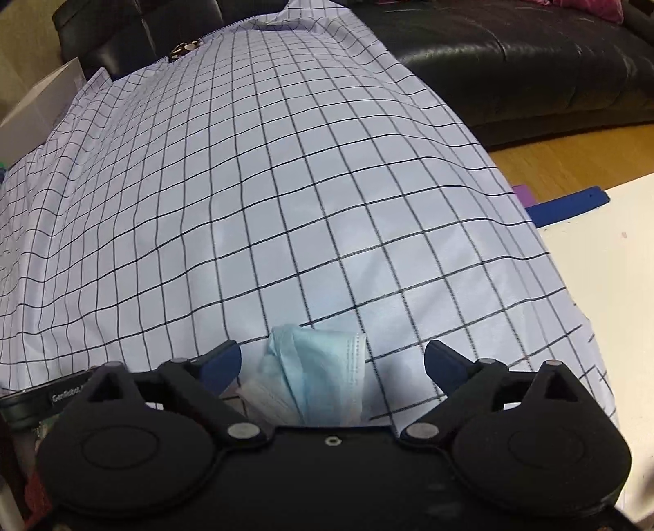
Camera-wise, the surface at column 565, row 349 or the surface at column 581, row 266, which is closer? the surface at column 565, row 349
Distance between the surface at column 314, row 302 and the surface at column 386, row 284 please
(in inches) 2.1 inches
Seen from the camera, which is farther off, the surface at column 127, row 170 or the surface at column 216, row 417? the surface at column 127, row 170
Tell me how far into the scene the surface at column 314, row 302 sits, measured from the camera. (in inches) 8.6 inches
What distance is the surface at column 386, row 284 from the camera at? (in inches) 8.4 inches
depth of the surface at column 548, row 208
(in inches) 11.7 inches
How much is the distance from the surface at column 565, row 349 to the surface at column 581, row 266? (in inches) 5.5 inches
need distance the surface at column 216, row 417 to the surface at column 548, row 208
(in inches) 15.3 inches
